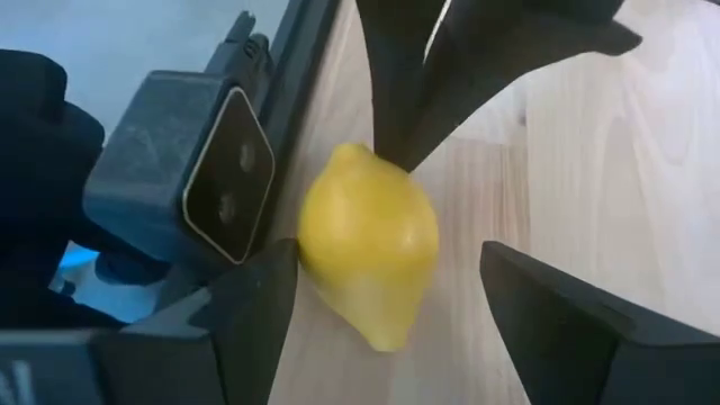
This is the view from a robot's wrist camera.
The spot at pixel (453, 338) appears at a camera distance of 4 inches.
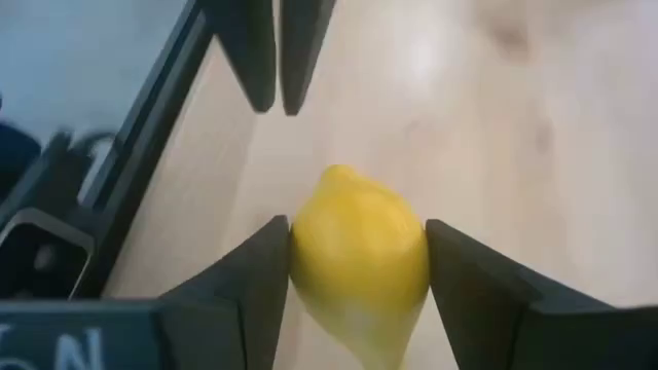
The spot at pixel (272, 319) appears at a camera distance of 3 inches.
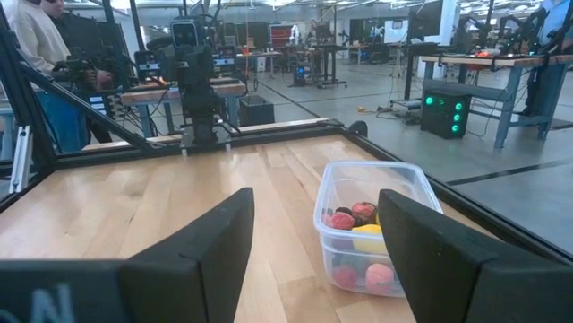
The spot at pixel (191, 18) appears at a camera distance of 22 inches.
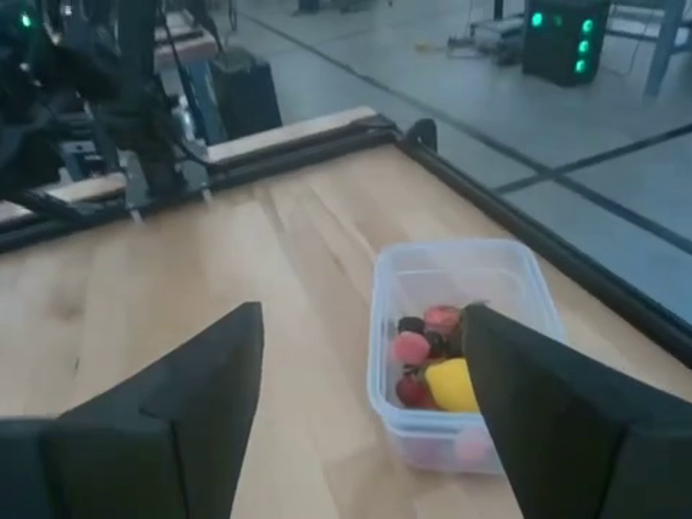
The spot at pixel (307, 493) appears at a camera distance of 13 inches.
